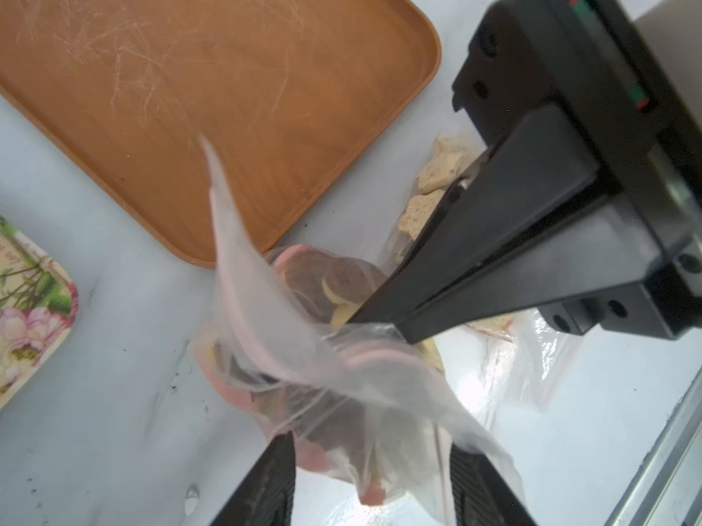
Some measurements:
[INFO] pixel (x=169, y=226) camera distance (mm): 187
[INFO] far object pixel (x=587, y=235) vs pixel (x=267, y=43): pixel (x=267, y=43)
[INFO] pixel (x=695, y=496) camera distance (mm): 207
[INFO] viewer distance to pixel (x=158, y=203) (mm): 189
